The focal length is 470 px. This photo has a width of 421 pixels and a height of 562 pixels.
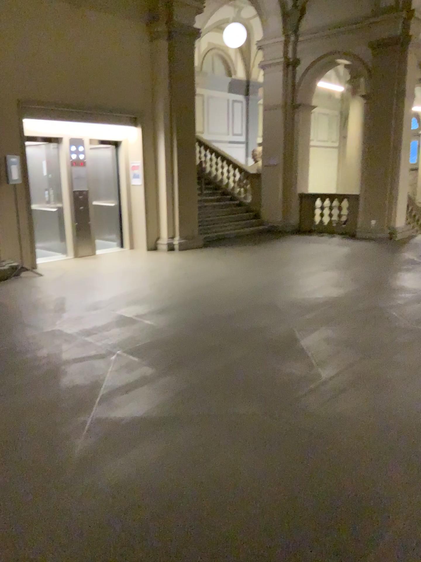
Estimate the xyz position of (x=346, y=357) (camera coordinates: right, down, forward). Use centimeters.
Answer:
(116, 70, 396)

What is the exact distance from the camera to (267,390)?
3391 millimetres

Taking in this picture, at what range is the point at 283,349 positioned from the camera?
13.7 ft

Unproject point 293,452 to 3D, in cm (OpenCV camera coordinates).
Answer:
(48, 100, 264)

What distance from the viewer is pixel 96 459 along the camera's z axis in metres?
2.59

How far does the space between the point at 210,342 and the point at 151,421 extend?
146 cm

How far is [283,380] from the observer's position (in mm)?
3564

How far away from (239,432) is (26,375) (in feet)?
5.95

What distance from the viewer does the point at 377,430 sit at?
2848mm

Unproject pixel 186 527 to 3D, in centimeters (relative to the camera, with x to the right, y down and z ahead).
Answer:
(-10, 112, 208)

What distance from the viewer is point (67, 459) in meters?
2.59

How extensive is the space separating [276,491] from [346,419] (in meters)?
0.87

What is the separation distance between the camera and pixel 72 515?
84.9 inches

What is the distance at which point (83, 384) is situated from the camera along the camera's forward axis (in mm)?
3510

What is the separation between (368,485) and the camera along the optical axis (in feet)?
7.70

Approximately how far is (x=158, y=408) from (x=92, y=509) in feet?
3.29
